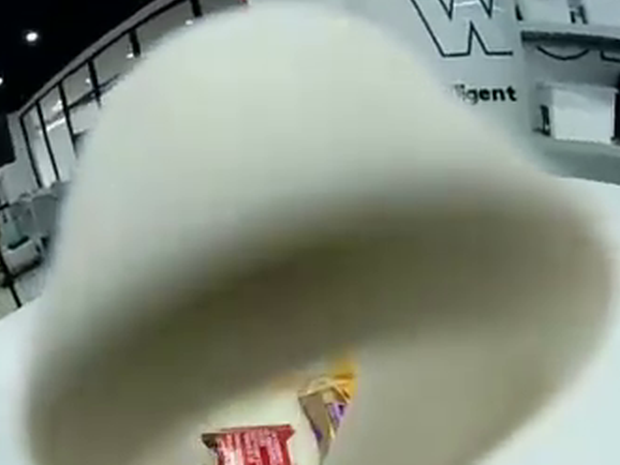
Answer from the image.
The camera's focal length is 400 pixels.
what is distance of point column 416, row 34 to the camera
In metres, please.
2.237 m.
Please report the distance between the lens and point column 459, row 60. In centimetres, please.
217.6 cm.
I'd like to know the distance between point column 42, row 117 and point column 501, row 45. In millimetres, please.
5823 mm.
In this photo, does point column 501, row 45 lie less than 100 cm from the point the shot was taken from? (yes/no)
No.
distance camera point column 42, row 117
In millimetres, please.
4786 mm.
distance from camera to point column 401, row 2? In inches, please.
86.3 in.
